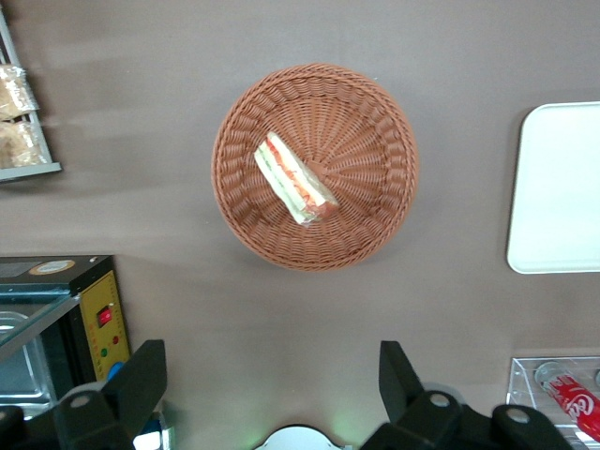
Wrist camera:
alignment move for the round reddish-brown wicker basket at <366, 122>? Use inches. No need to be exact.
Answer:
right 4in; up 6in
camera view, up or down, to get the fingers pointed at the sandwich at <293, 178>
Answer:
up
Given the gripper's current pointing direction, how far ahead of the fingertips is the round reddish-brown wicker basket at <366, 122>? Use inches. No need to be exact.
Answer:
~16in
